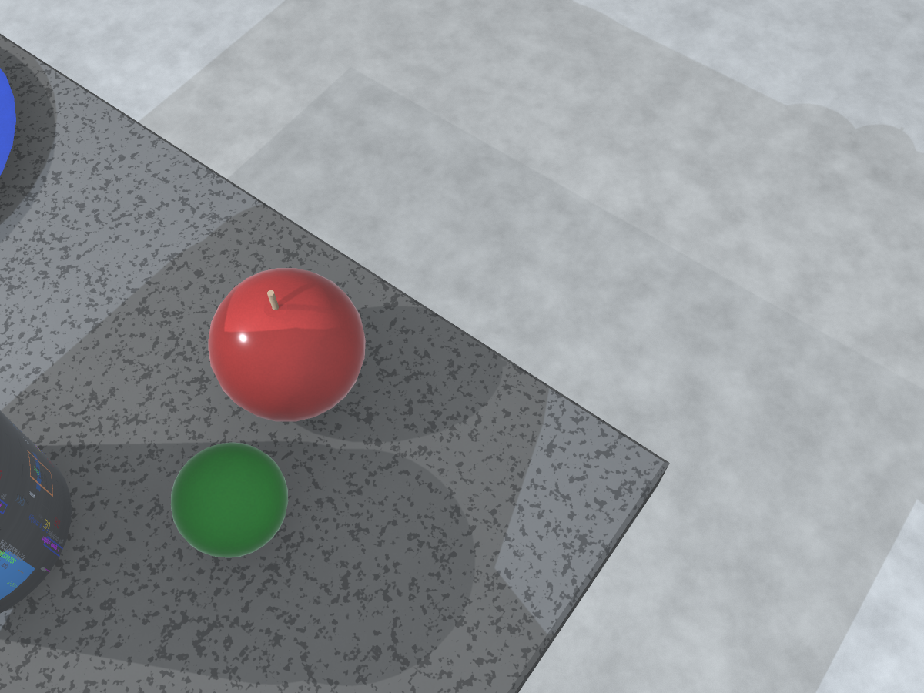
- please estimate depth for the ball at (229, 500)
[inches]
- approx. 13 in
